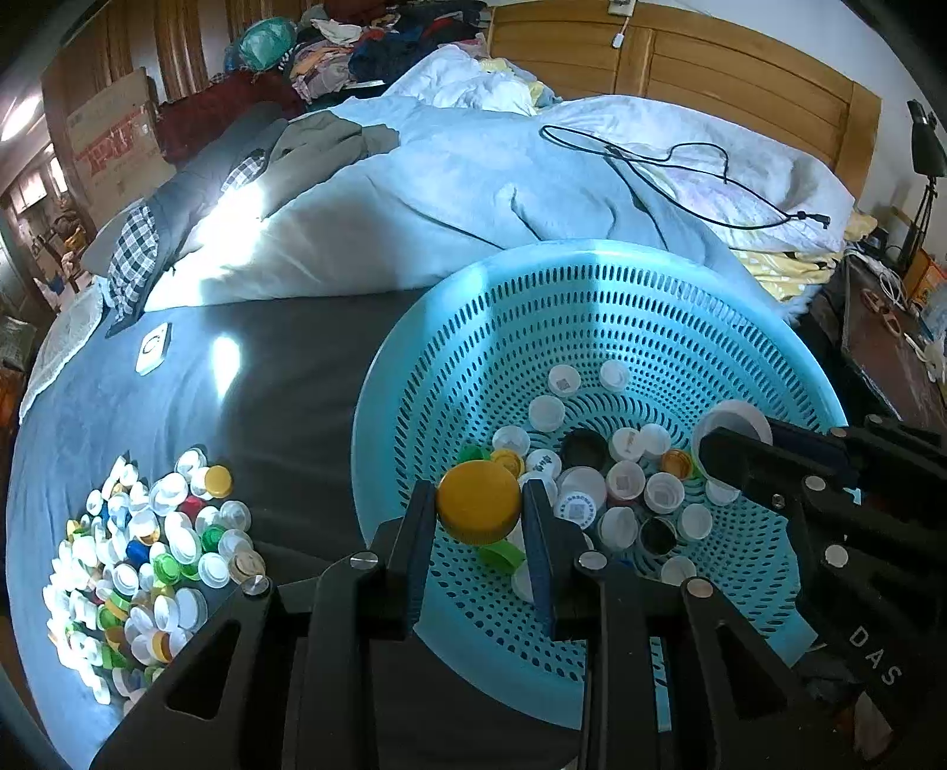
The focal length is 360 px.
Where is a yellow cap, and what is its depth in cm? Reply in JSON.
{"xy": [478, 496], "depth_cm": 11.6}
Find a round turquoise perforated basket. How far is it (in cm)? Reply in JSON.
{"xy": [461, 367], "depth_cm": 28.8}
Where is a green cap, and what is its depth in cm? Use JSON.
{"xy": [212, 536], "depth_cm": 22.9}
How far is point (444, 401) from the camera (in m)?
0.276
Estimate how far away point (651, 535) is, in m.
0.239
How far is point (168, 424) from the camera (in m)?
0.327
